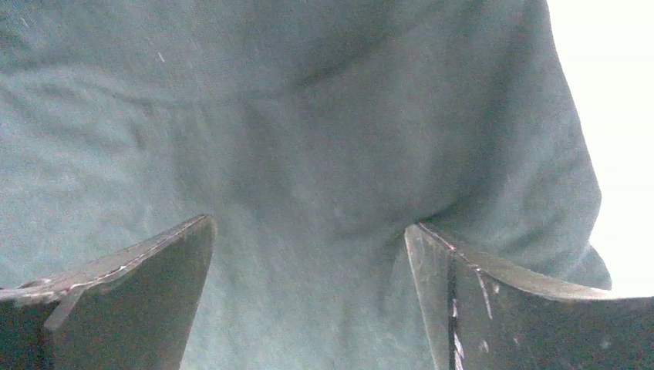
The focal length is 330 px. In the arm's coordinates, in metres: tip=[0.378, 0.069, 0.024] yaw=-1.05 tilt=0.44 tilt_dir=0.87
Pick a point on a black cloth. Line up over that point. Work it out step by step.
Black cloth: at (323, 119)
Where the gripper would land: (311, 219)
Gap right in the image: about 0.006 m
Gap up in the image: about 0.046 m
Image right, in the arm's axes = (cos(yaw), sin(yaw)) = (cos(-1.05), sin(-1.05)) = (0.498, -0.867)
Image up, in the arm's axes = (-sin(yaw), cos(yaw)) = (0.867, 0.498)
Move = gap right * image right + gap up * image up = 0.006 * (0.498, -0.867) + 0.046 * (0.867, 0.498) = (0.043, 0.018) m
New position = tip + move = (0.378, 0.069) + (0.043, 0.018) = (0.421, 0.087) m
Distance to move = sqrt(0.043^2 + 0.018^2) = 0.047 m
Lined up before moving (within 0.02 m)? 0.047 >= 0.02, so no
